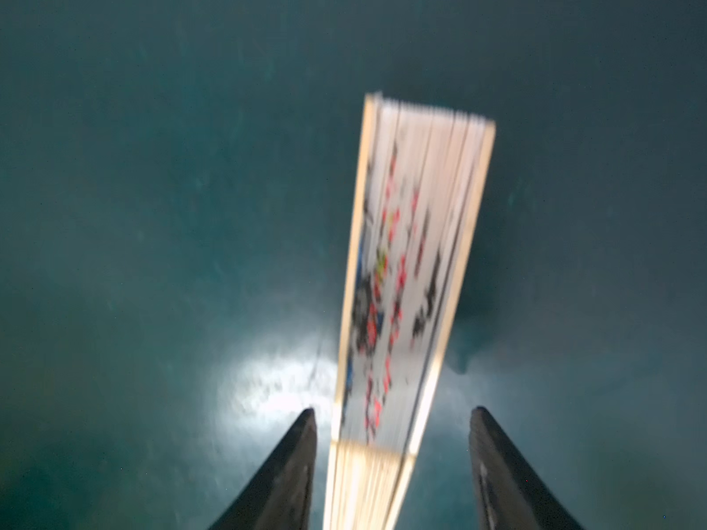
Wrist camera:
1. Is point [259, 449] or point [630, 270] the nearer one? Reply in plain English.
Point [630, 270] is nearer the lens.
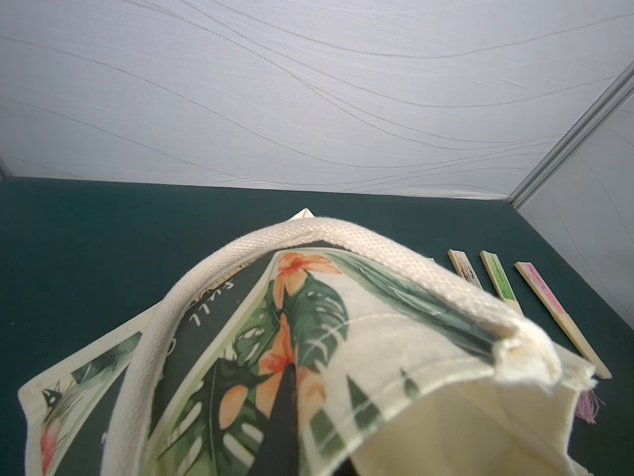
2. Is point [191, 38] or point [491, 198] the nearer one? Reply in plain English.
Point [191, 38] is nearer the lens.
